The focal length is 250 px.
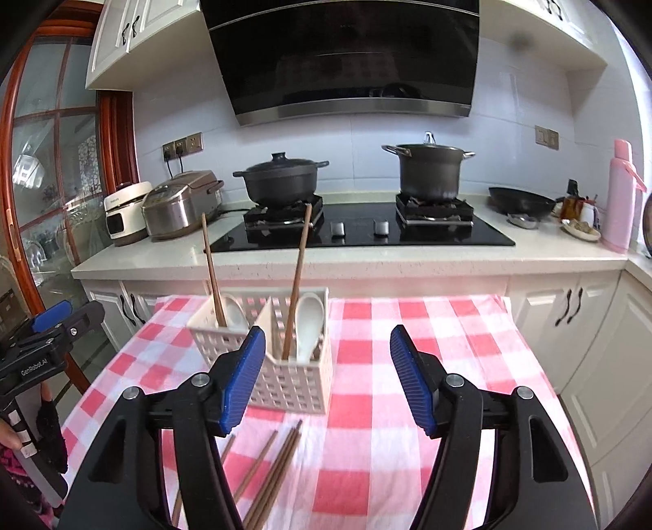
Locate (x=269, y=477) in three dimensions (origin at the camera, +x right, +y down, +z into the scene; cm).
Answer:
(-6.4, 22.8, 20.1)

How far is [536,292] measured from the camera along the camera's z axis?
19.15 inches

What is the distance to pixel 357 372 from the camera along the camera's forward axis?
1.145ft

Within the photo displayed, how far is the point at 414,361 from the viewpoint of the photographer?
86mm

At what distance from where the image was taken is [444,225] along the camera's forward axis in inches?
24.95

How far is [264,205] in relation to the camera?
28.19 inches

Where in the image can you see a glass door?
[49,163]

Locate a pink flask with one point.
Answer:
(620, 196)

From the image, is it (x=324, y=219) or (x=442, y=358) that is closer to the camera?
(x=442, y=358)

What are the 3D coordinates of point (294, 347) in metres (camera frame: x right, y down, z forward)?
(-0.040, 0.092, 0.289)

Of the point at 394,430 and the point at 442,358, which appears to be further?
the point at 442,358

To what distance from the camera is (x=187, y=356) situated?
39.1 cm

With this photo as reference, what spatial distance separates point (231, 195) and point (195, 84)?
611 mm

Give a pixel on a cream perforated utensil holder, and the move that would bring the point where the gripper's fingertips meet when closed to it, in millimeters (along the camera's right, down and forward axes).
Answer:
(285, 379), offset (-47, 84, 125)

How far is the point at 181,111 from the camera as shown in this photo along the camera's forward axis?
88.2 cm

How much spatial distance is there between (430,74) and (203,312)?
37.01 inches

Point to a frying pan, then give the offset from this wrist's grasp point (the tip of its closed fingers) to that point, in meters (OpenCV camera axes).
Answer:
(522, 200), offset (0.709, -0.289, 0.561)

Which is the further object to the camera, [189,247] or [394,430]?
[189,247]

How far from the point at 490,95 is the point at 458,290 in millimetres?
924

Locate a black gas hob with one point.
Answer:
(367, 232)

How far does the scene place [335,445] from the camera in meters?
0.24

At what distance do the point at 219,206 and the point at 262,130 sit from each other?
1.214 feet

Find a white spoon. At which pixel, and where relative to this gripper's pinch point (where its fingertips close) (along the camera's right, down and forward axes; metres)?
[310, 326], offset (-0.021, 0.031, 0.162)
